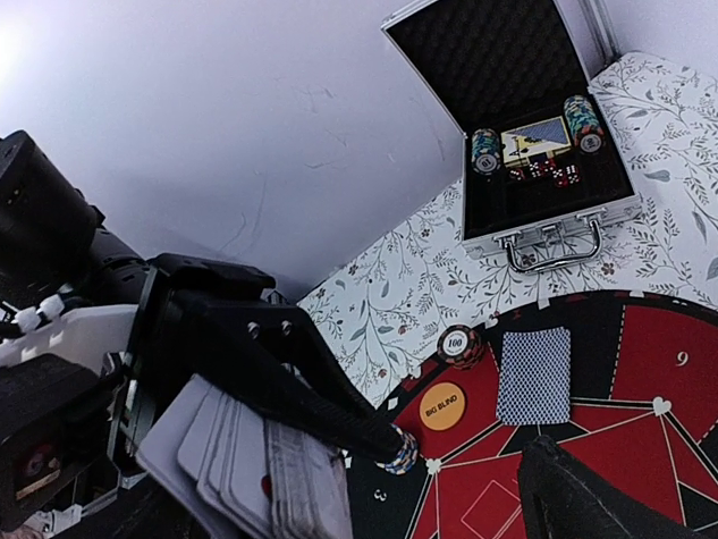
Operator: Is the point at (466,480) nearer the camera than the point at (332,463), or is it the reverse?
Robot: the point at (332,463)
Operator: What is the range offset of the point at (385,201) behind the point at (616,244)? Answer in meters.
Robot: about 0.288 m
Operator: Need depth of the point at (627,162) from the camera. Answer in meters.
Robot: about 0.362 m
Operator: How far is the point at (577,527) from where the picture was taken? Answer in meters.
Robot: about 0.065 m
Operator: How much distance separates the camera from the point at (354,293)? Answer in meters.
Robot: about 0.542 m
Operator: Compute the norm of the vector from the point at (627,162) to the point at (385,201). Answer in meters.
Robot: about 0.371 m
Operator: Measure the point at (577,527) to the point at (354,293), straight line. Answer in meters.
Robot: about 0.481 m
